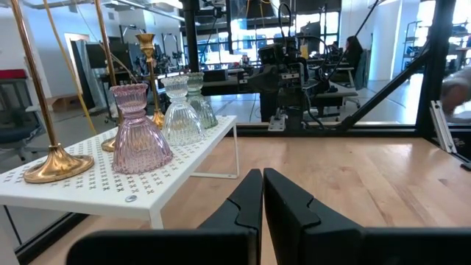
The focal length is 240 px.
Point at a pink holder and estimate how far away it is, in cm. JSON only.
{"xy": [137, 132], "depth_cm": 26.0}
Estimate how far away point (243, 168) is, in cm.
56.6
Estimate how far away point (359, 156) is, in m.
0.583
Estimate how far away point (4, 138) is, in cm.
270.7
